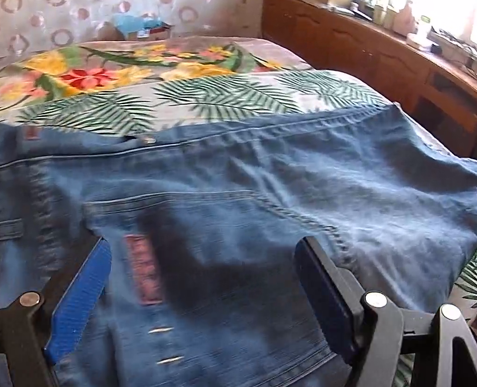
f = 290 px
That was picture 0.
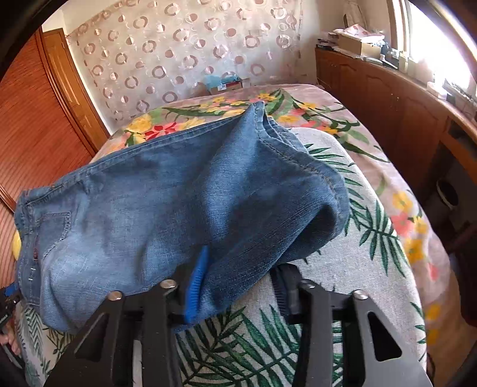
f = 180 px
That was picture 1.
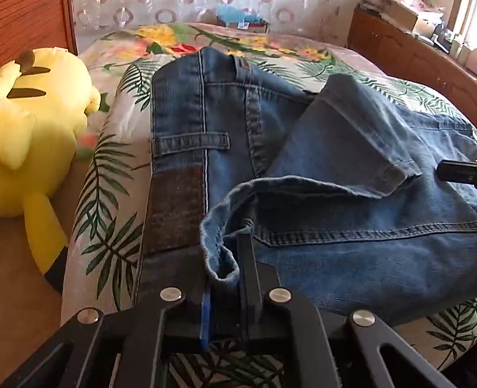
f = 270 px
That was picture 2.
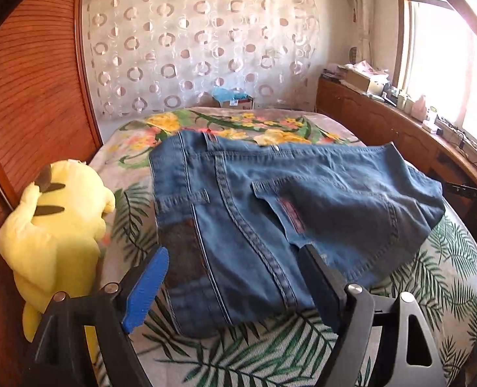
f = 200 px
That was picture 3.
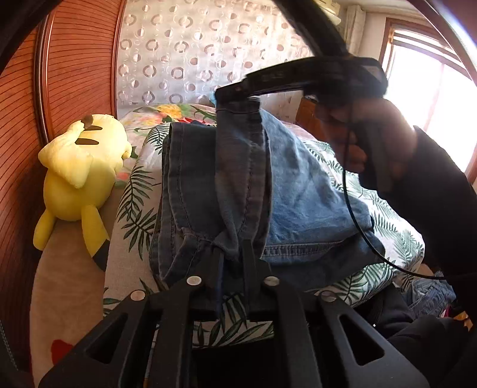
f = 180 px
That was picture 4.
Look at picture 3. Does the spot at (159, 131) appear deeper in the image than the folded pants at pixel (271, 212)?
Yes.
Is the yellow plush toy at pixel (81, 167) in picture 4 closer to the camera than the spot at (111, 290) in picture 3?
No.
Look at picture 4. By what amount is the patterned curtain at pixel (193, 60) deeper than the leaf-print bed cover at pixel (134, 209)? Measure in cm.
129.0
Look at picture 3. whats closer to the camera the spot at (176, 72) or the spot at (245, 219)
spot at (245, 219)
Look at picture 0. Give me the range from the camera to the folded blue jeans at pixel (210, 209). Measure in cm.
19.8
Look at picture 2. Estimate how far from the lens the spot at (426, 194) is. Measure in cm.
18.8
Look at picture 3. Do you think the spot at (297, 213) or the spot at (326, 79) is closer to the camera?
spot at (297, 213)
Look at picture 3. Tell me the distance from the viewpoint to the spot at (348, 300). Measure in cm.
6.4
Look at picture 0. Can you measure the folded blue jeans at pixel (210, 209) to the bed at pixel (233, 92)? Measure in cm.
25.5
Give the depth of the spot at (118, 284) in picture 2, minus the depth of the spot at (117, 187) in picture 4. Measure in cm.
-33.0
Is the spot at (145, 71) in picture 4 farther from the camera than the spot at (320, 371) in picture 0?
Yes.
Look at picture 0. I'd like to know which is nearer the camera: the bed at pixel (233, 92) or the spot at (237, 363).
spot at (237, 363)
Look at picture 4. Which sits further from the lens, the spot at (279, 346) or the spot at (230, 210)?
spot at (230, 210)
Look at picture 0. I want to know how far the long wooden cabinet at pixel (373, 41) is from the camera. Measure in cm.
132.7
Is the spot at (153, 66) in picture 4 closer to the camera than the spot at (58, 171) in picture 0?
No.
